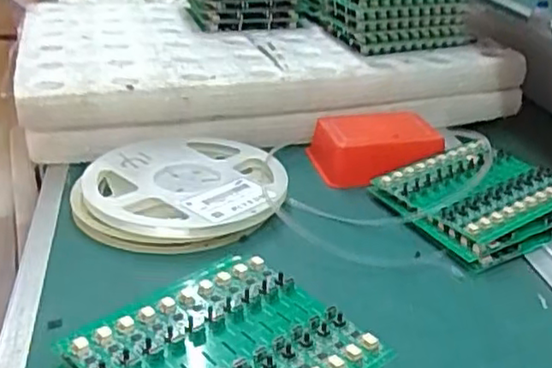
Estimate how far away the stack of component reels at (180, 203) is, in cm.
58.3
